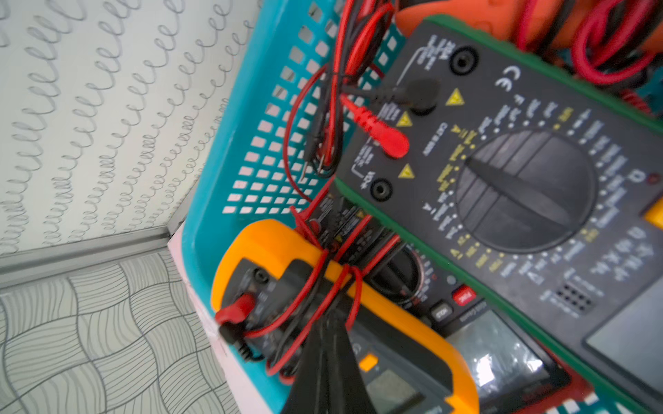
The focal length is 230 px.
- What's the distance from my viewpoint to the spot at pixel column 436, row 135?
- 3.7 in
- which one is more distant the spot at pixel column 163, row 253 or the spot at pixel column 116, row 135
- The spot at pixel column 163, row 253
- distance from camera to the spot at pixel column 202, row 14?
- 7.2 in
